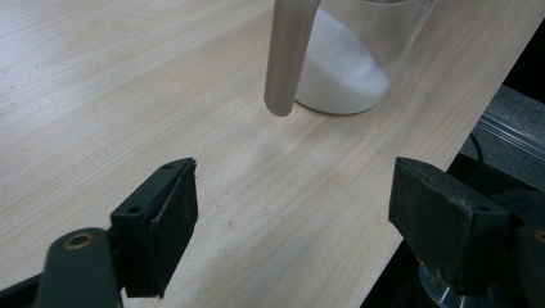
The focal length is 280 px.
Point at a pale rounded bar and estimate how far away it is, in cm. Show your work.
Position in the image: (287, 54)
Edge pixels: (269, 50), (304, 59)
Span in pixels = √((304 − 269)² + (59 − 50)²) = 36 px
True span ≈ 1.6 cm
Distance from the camera = focal length × true span ÷ span in pixels = 280 × 1.6 ÷ 36 = 12.4 cm
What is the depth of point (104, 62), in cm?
19.3
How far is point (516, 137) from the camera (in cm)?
108.5
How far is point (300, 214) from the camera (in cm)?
14.0
